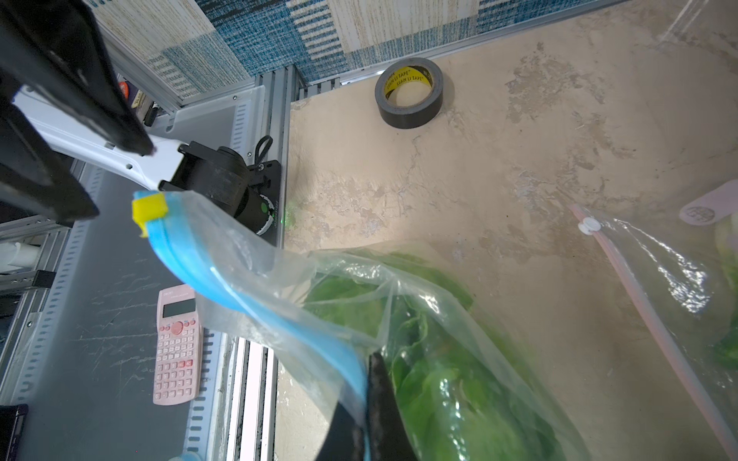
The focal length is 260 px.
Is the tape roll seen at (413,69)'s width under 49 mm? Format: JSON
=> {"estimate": false}
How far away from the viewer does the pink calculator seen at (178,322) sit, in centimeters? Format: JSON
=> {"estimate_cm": 39.2}
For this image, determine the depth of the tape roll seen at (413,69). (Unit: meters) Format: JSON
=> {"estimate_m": 0.424}
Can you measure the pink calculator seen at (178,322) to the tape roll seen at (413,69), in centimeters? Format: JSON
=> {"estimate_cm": 52.3}
